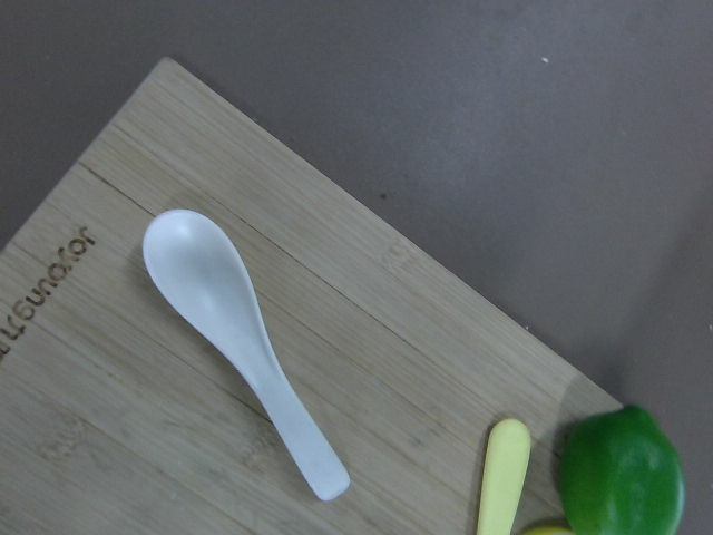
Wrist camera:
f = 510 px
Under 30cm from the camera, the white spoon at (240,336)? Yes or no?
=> Yes.
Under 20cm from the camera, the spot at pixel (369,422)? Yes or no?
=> No.
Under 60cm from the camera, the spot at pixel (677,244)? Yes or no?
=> Yes.
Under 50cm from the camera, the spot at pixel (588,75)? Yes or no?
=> Yes.
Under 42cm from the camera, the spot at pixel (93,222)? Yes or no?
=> Yes.
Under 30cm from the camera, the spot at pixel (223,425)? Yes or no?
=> Yes.
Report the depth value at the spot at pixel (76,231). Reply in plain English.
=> About 22.9cm.
